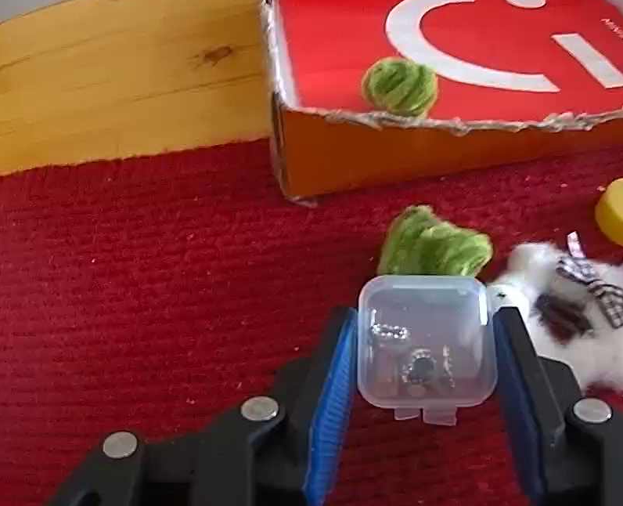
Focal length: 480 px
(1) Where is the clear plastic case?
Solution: It is between the two gripper jaws.
(2) What margin of depth does the red cloth at <110, 282> have over the green fuzzy ball at <434, 243>?
Solution: 3 cm, approximately.
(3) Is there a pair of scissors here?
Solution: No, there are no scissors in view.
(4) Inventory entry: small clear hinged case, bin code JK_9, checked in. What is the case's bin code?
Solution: The bin code is JK_9.
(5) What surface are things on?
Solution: They are on a ribbed red cloth or mat laid over a wooden surface.
